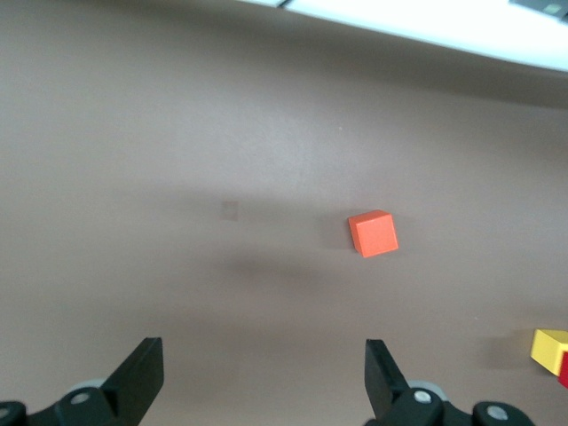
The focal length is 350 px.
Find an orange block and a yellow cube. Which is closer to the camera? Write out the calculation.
Orange block: pixel (374, 231), depth ≈ 45.4 cm
Yellow cube: pixel (548, 342), depth ≈ 51.4 cm
Comparison: 45.4 < 51.4
Closer: orange block
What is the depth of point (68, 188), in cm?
48.0
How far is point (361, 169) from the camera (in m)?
0.49
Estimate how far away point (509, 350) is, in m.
0.54
